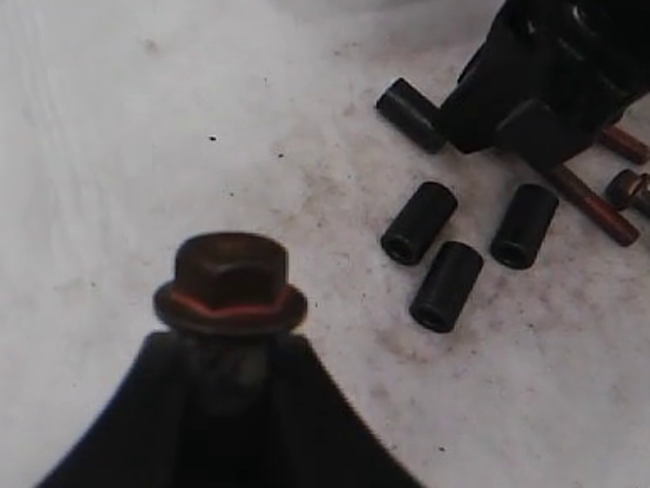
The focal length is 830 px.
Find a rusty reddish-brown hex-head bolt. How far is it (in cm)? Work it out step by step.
Position in the image: (228, 287)
Endpoints: (231, 233), (231, 335)
Apparent size = 335 - 233 = 102 px
Physical size: about 1.3 cm
Depth = focal length * physical size / apparent size = 830 * 1.3 / 102 = 10.6 cm
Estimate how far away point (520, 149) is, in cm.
31.8
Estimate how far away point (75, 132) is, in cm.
35.4
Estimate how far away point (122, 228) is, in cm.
33.5
